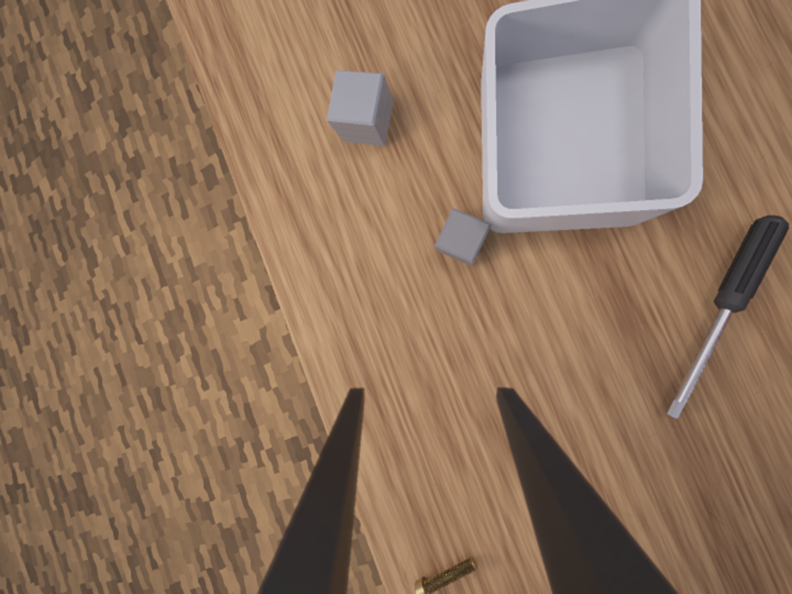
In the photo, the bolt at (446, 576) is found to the right of the gripper.
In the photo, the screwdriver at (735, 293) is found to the right of the gripper.
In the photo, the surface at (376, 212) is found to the left of the gripper.
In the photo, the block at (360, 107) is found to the left of the gripper.
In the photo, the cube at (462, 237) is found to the right of the gripper.
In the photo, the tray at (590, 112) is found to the right of the gripper.
